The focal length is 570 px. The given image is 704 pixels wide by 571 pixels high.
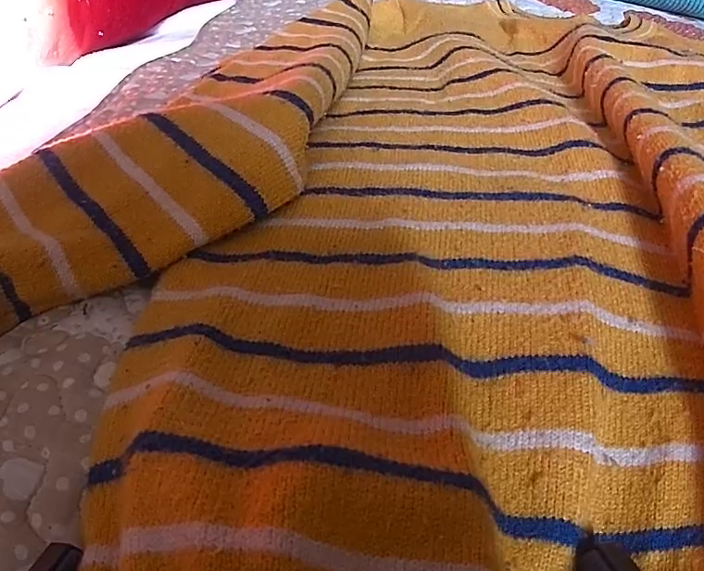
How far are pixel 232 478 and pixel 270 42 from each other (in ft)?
0.93

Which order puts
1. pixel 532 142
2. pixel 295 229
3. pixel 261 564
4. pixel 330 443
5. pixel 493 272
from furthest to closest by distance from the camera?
pixel 532 142 > pixel 295 229 > pixel 493 272 > pixel 330 443 > pixel 261 564

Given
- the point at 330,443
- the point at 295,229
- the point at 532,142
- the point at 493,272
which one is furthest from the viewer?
the point at 532,142

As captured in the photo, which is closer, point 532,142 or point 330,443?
point 330,443

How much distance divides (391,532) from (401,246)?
101 mm

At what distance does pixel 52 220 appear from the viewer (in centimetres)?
16.8

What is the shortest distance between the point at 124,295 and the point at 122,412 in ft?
0.19

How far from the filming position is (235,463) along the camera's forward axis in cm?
10.4

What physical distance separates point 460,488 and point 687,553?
0.173 ft

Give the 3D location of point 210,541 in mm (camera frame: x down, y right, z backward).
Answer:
(43, -24, -88)

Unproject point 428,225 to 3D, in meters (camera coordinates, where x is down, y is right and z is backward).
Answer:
(-0.020, 0.025, -0.185)

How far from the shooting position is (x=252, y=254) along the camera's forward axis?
17.9cm

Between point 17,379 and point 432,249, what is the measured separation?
0.428ft

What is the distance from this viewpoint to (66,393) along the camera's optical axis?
5.45 inches

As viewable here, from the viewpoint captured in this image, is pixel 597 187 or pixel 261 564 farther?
pixel 597 187

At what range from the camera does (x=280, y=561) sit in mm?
86

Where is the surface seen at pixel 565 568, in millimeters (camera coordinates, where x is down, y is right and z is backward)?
(54, 43, -95)

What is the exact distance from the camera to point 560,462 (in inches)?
4.45

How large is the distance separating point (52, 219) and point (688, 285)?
199 mm

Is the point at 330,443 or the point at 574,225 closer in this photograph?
the point at 330,443

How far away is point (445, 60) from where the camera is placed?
31.9cm

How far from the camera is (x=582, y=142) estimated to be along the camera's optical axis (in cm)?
21.7

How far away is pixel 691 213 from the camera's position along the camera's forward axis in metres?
0.15
